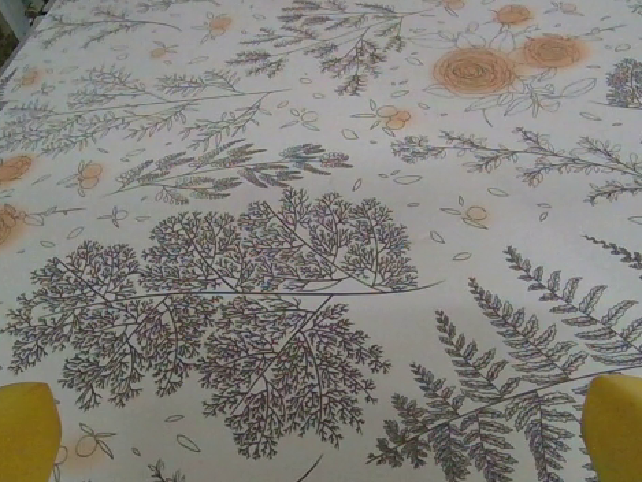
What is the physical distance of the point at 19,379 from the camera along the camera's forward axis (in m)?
0.187

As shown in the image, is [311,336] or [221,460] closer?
[221,460]

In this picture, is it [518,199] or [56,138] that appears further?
[56,138]

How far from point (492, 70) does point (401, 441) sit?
0.610ft

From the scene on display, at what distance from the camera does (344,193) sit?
0.223 m

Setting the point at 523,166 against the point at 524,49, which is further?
the point at 524,49

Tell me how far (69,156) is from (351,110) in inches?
5.55

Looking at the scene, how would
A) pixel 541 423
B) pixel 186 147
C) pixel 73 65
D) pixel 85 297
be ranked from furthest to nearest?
1. pixel 73 65
2. pixel 186 147
3. pixel 85 297
4. pixel 541 423

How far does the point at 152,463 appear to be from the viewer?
165 mm

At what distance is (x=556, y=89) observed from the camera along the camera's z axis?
0.811ft

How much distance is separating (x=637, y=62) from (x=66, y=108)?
0.964 ft

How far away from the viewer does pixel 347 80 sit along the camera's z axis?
10.62 inches

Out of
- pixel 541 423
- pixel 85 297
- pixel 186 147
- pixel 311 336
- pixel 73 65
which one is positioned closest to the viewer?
pixel 541 423

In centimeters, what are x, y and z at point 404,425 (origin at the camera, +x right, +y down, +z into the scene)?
(2.5, 5.5, 16.4)

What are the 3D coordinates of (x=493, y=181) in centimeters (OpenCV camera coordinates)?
(7.0, -2.4, 21.7)

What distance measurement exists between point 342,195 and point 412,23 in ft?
0.438

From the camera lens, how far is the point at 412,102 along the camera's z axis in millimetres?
254

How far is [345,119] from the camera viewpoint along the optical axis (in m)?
0.251

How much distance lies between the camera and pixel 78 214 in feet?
0.766

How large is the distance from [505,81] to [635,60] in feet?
0.207

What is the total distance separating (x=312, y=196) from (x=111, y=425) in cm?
11.3

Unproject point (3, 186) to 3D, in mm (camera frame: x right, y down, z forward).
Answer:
(-153, -26, 251)

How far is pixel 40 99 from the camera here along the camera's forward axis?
0.963 feet
